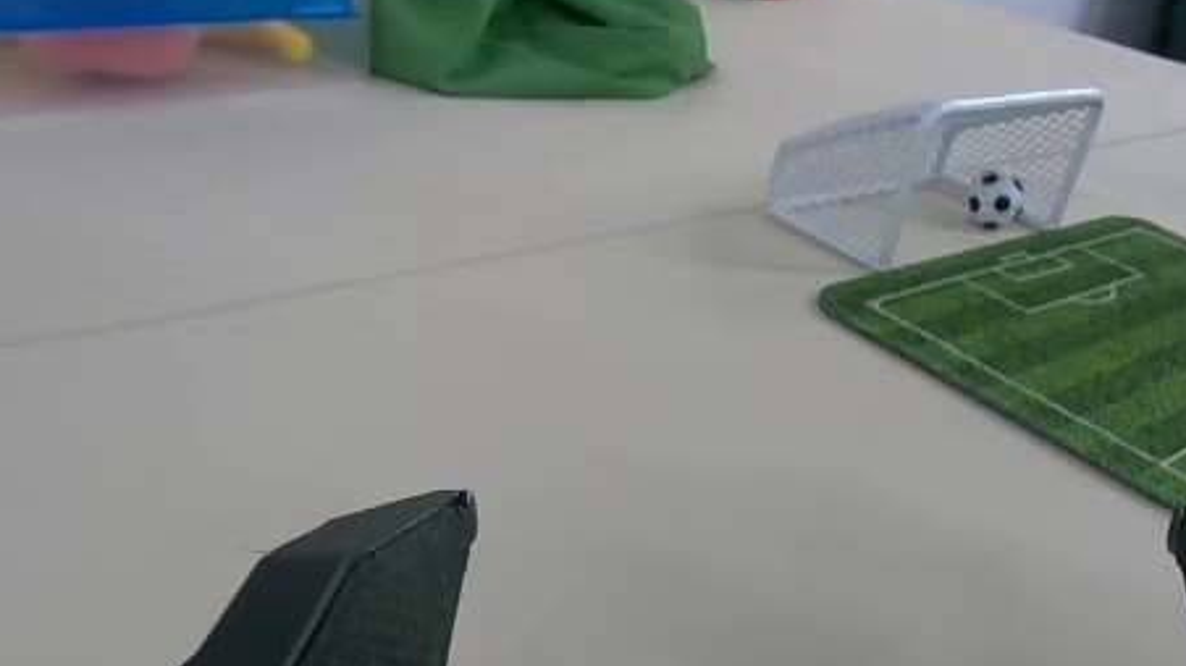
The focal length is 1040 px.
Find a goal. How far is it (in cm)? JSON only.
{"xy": [848, 176], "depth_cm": 35.6}
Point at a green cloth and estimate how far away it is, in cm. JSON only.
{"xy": [481, 6], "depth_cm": 45.6}
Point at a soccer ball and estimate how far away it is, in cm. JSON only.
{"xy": [995, 197], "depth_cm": 39.8}
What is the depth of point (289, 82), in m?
0.435
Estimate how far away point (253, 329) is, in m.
0.257
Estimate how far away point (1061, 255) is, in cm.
38.6
